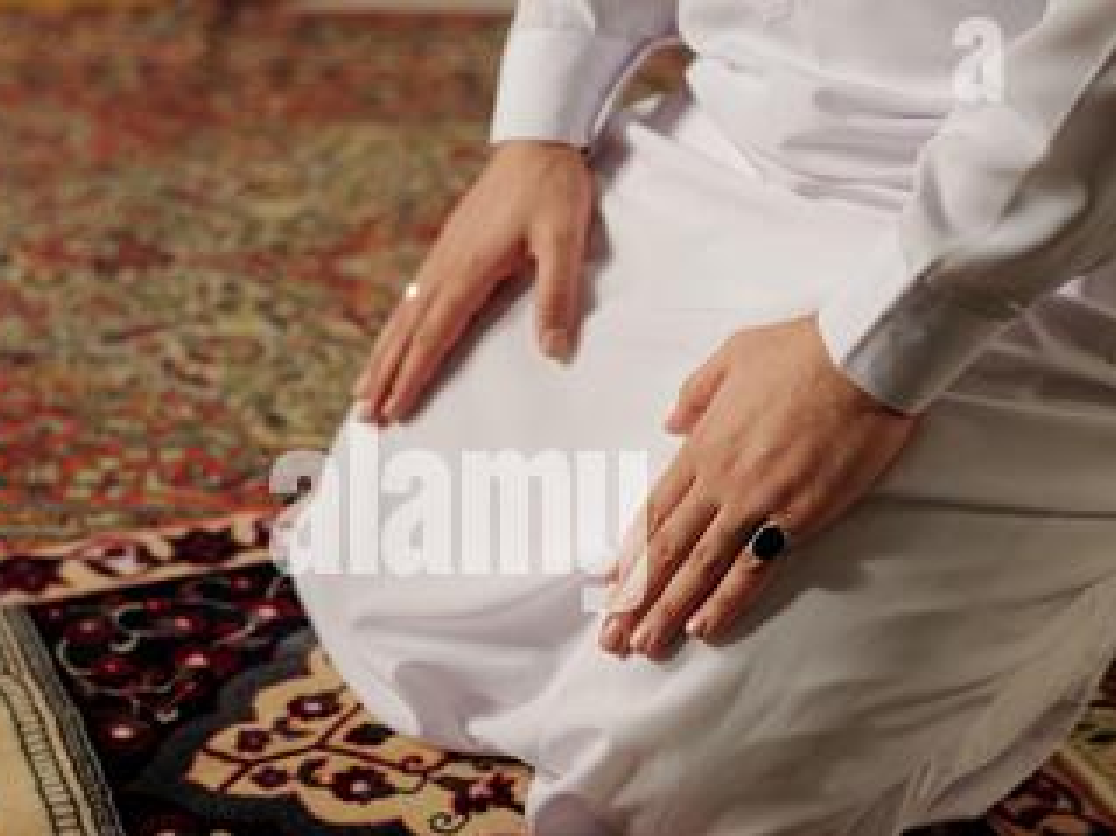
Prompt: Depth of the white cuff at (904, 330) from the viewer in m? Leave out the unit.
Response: 1.66

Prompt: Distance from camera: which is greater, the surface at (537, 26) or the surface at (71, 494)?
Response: surface at (71, 494)

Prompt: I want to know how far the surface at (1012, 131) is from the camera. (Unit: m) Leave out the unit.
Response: 1.61

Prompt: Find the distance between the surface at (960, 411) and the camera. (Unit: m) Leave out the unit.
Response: 1.73

